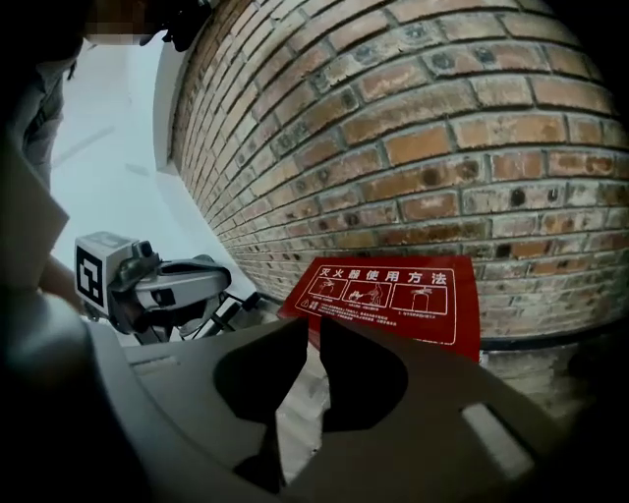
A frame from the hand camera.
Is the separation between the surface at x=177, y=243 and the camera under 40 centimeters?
nope
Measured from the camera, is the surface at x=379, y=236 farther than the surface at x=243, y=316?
nope
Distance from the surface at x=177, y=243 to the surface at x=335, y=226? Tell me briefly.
Roughly 122 centimeters.
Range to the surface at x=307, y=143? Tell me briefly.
30 centimeters or so.
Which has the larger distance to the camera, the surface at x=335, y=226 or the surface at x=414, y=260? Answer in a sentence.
The surface at x=335, y=226 lies farther out.
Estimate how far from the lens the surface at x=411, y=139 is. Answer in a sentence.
It's 19 centimeters away.
